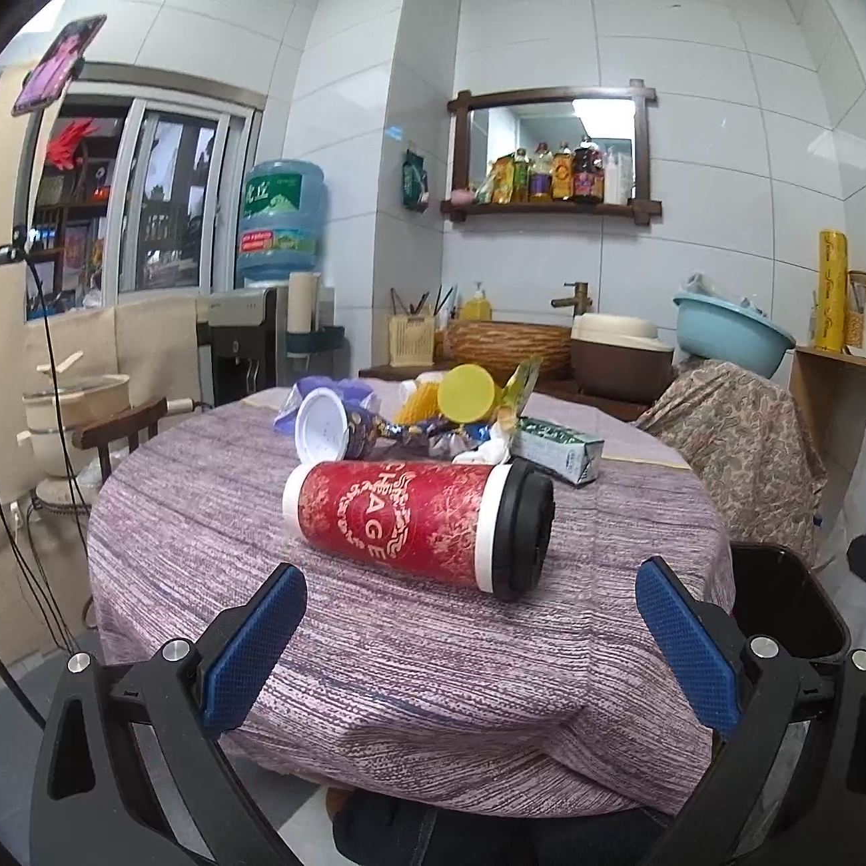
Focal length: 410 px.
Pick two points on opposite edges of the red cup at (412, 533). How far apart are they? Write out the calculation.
Physical span ~ 7.0 cm
Edge pixels: (403, 571), (429, 463)
Span in pixels = sqrt((429 - 403)**2 + (571 - 463)**2) = 111 px
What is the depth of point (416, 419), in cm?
52.0
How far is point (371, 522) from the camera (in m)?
0.245
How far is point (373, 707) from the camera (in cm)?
16.2
